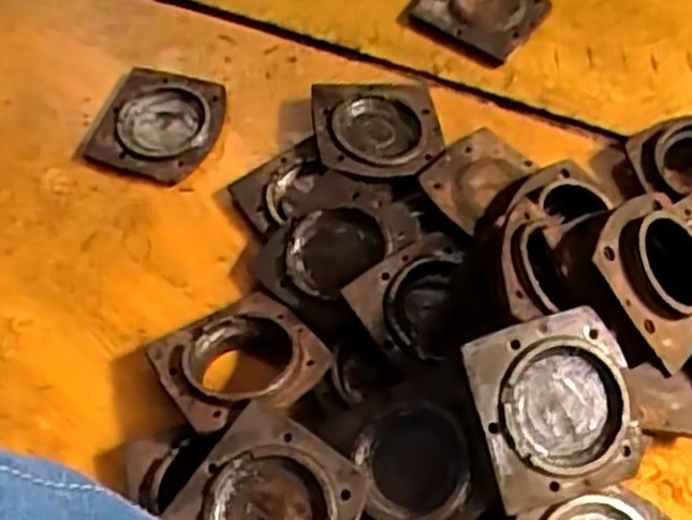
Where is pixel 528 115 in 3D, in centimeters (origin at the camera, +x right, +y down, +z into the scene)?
(27.2, -21.5, 124.6)

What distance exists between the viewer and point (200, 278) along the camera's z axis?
1.104 meters

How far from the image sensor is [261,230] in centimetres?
117.8

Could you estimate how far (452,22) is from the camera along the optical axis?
4.536 feet

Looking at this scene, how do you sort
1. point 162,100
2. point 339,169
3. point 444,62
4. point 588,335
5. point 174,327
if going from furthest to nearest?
point 162,100 > point 444,62 > point 339,169 > point 174,327 > point 588,335

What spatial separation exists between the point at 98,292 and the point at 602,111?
76.7cm

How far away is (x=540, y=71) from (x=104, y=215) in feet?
2.293

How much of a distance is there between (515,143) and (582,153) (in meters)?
0.094

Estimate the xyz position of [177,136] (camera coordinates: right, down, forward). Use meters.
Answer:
(-0.302, -0.221, 1.508)

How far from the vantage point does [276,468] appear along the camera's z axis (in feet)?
2.647

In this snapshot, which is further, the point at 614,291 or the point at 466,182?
the point at 466,182

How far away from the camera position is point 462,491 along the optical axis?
76.3 cm

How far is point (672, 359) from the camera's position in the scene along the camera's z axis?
0.797 meters

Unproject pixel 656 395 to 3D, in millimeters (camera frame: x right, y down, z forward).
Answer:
(323, 142, 868)

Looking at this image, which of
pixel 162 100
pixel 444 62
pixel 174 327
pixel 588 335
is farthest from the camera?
pixel 162 100

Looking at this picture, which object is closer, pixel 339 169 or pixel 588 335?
pixel 588 335

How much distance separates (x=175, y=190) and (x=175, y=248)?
0.186m

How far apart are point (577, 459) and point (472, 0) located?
857mm

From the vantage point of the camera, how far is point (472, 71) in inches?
52.95

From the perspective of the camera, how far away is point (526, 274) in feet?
2.726

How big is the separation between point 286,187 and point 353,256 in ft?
0.599

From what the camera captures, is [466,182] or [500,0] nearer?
[466,182]

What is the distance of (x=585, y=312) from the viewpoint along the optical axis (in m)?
0.803
